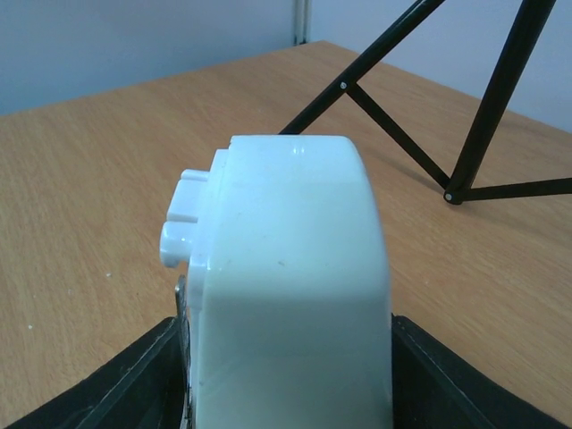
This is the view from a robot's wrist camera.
> If you measured from the camera, would the spot at pixel column 347, row 325 or the spot at pixel column 499, row 208 be closer?
(1) the spot at pixel column 347, row 325 (2) the spot at pixel column 499, row 208
(1) the spot at pixel column 347, row 325
> How far is the metronome at column 286, row 268 from me, looking through this camera?
(1) 14 millimeters (2) 29 millimeters (3) 62 millimeters
(3) 62 millimeters
> Depth order question: does the spot at pixel column 280, row 94 come after the spot at pixel column 530, row 310 going away from the camera?
(1) No (2) Yes
(2) Yes
> How far does the spot at pixel column 37, row 86 lie from the point of view of this shot?
(1) 540 millimeters (2) 801 millimeters
(1) 540 millimeters
> Tell me how far into the scene the spot at pixel column 209, row 109 sits, measured from the camera.
(1) 505 millimeters (2) 892 millimeters
(1) 505 millimeters
> How far does the spot at pixel column 103, row 311 lie from the point of view of this shot?
(1) 566 millimeters (2) 260 millimeters
(2) 260 millimeters
